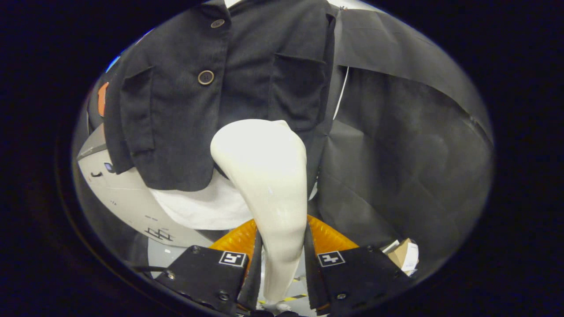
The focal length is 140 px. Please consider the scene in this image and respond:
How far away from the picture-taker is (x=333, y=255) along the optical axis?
66mm

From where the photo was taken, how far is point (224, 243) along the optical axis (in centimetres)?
8.3

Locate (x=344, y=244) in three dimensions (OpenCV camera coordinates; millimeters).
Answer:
(42, 66, 81)

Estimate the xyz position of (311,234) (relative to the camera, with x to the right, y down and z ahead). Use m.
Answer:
(0.021, 0.064, 0.103)

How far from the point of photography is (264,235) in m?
0.102

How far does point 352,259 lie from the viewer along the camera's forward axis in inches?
2.29

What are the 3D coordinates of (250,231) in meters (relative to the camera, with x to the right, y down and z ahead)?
(-0.029, 0.064, 0.105)

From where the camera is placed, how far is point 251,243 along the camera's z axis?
88mm

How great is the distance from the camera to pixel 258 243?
9.1 cm

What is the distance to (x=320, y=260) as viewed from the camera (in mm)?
62

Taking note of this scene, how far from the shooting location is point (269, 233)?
10.1 centimetres

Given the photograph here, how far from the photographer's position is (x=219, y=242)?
3.27 inches
